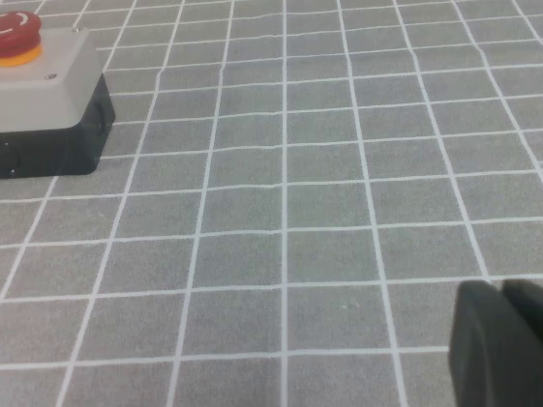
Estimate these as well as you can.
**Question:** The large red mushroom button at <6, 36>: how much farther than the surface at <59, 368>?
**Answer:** 7 centimetres

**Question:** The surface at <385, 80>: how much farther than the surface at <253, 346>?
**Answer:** 16 centimetres

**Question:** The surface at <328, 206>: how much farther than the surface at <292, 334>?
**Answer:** 6 centimetres

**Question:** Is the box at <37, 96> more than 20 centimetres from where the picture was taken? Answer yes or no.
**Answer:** yes

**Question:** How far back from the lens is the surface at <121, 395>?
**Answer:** 25 centimetres

